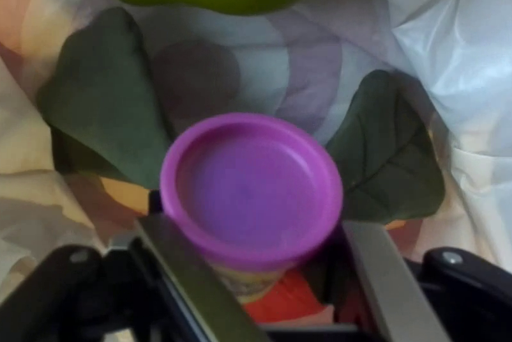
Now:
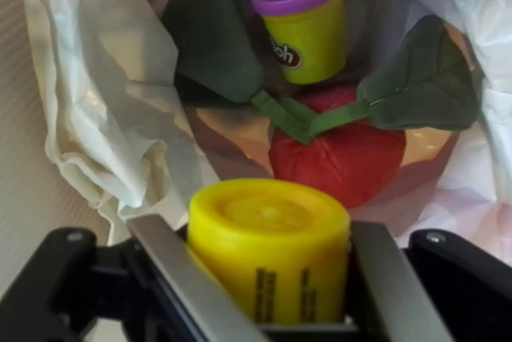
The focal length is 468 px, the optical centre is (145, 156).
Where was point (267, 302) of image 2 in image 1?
on the gripper
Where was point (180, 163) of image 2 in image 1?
hidden
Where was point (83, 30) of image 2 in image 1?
out of view
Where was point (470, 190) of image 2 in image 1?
hidden
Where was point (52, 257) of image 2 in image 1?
on the gripper
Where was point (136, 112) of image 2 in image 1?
out of view
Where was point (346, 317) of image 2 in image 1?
on the gripper
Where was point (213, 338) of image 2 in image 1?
on the gripper
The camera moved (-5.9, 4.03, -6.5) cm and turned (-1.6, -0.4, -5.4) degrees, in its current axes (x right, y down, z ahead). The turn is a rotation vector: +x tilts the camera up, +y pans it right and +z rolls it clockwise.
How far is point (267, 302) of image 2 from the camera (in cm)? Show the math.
In image 1: it moves with the camera, so can't triangulate
Estimated depth ≈ 9.2 cm
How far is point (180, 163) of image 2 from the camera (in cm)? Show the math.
In image 1: hidden, so can't triangulate
Estimated depth ≈ 27.2 cm
